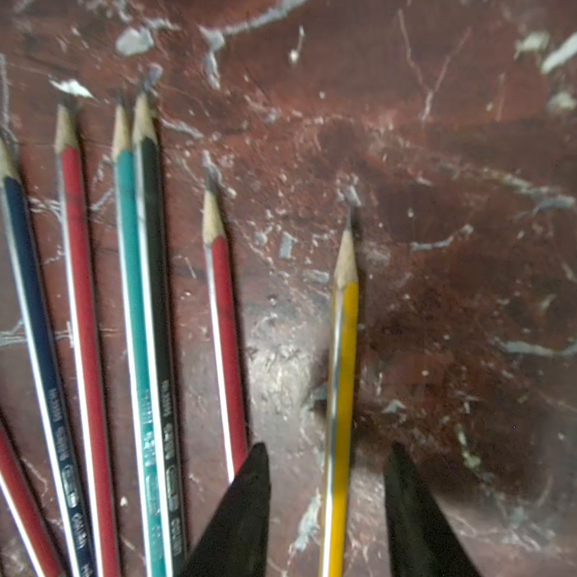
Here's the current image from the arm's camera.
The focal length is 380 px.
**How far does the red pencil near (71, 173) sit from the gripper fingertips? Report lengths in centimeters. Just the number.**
11.3

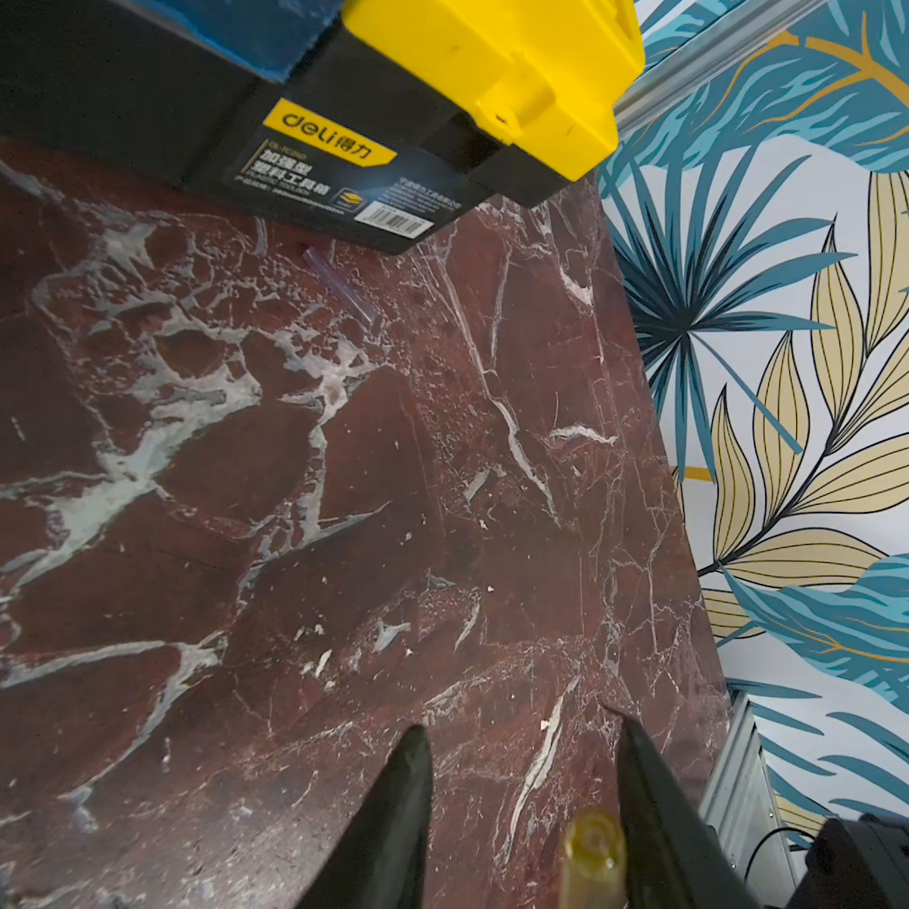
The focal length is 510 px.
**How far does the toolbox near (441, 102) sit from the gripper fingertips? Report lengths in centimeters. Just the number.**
19.3

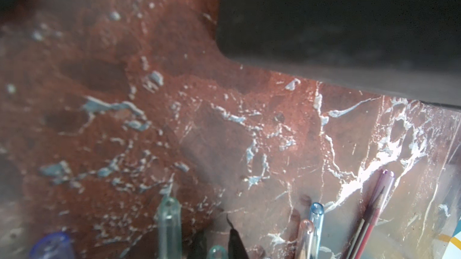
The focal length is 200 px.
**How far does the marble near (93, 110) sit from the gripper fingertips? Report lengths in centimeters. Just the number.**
7.4

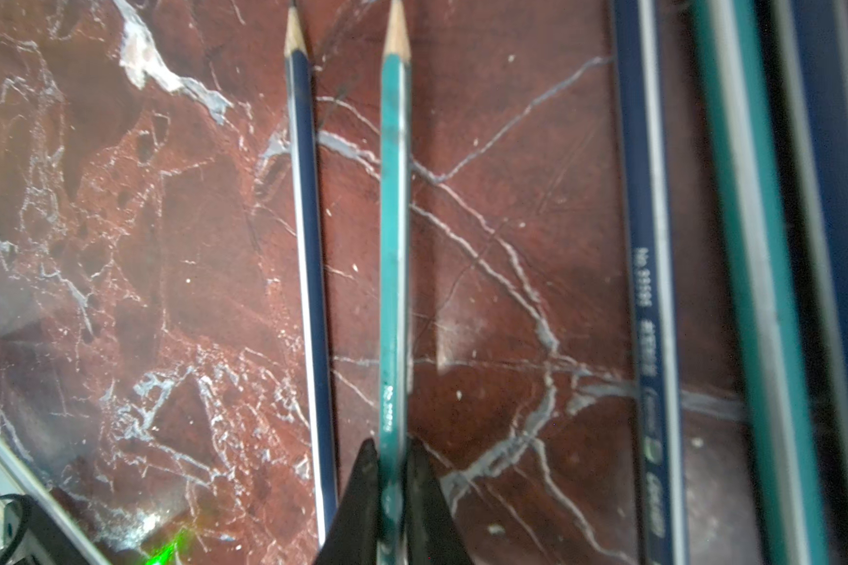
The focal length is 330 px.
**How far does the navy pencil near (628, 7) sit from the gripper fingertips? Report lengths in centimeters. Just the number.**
11.4

